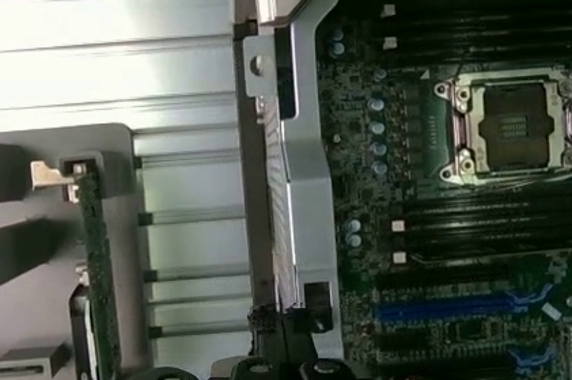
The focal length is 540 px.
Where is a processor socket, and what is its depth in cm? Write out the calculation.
Location: (514, 120)
Endpoints: (509, 71), (516, 179)
Apparent size = √((516 − 509)² + (179 − 71)²) = 108 px
True size ≈ 7.2 cm
Depth = focal length × true size ÷ apparent size = 540 × 7.2 ÷ 108 = 36.0 cm
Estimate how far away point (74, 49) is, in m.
0.367
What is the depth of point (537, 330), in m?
0.359
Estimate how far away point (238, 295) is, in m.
0.373
